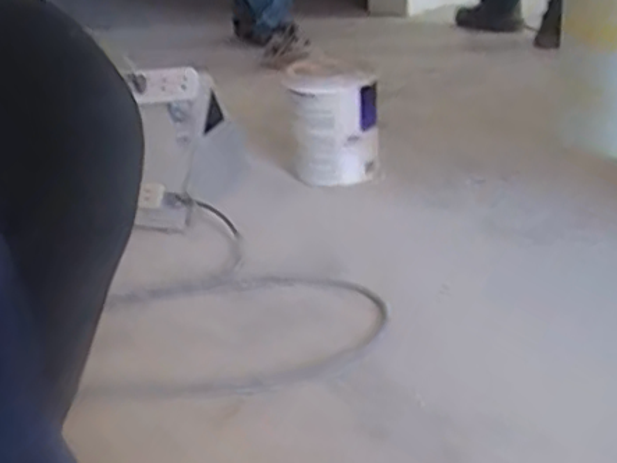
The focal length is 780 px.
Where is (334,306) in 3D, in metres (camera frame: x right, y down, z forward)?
(0.037, 0.103, 1.085)

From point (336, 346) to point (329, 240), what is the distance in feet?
1.907

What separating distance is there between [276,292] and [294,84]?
1.564 ft

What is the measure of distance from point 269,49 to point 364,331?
159.7 cm

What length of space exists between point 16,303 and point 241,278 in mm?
921

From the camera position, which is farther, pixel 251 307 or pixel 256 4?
pixel 256 4

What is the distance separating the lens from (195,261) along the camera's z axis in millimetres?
1309

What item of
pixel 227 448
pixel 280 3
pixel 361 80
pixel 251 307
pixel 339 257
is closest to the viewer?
pixel 227 448

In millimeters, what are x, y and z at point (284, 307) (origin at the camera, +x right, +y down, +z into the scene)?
(-33, 105, 1083)

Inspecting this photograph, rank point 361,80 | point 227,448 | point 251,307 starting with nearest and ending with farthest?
point 227,448, point 251,307, point 361,80

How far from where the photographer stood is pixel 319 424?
832mm

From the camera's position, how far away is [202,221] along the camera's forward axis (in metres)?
1.322

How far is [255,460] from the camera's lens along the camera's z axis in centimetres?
75.5

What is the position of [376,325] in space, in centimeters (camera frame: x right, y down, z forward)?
(9.1, 12.5, 104.2)

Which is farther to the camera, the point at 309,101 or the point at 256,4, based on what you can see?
the point at 256,4

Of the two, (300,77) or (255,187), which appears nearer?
(300,77)

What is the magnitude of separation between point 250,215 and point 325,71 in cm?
39.4

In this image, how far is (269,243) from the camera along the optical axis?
5.408ft

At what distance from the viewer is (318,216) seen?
1.592 m

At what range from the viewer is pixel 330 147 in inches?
57.36

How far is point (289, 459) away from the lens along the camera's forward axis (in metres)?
0.766

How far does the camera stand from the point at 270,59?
8.140ft

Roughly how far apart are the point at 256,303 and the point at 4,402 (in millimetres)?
867
